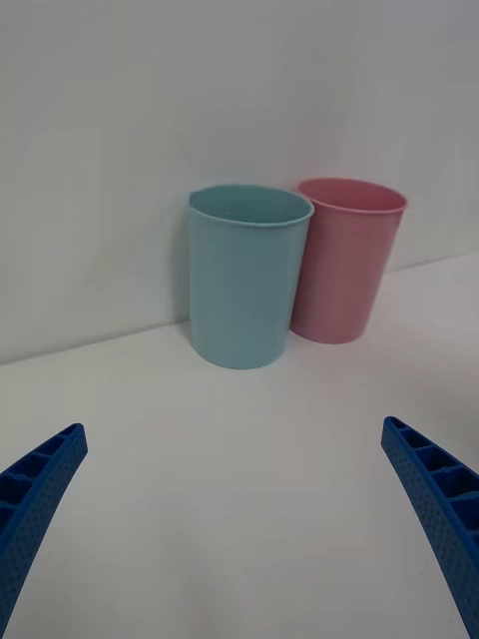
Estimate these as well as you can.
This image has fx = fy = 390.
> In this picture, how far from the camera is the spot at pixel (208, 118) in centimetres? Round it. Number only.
49
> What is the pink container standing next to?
A light blue container
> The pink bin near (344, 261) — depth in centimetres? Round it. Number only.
52
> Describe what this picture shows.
A light blue and a pink cup-shaped container stand side by side on a white surface against a pale wall, with two dark blue gripper fingers in the foreground.
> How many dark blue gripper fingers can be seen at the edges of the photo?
Two
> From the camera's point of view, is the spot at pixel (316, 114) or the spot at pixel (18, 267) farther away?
spot at pixel (316, 114)
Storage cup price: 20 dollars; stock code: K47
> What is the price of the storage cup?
The storage cup costs 20 dollars.
